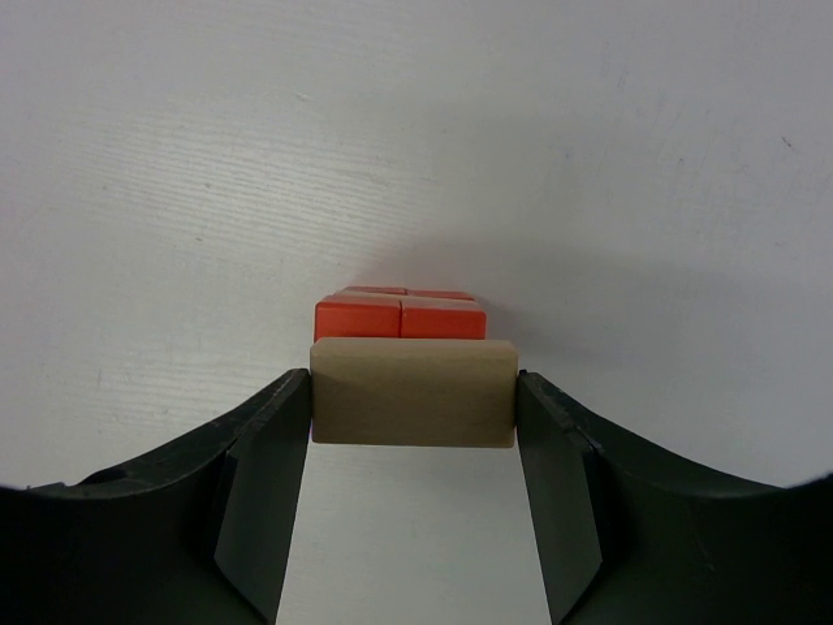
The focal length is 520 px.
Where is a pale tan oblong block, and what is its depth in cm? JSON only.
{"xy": [383, 391], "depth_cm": 14.3}
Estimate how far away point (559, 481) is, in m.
0.102
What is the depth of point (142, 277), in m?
0.243
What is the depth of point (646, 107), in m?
0.239
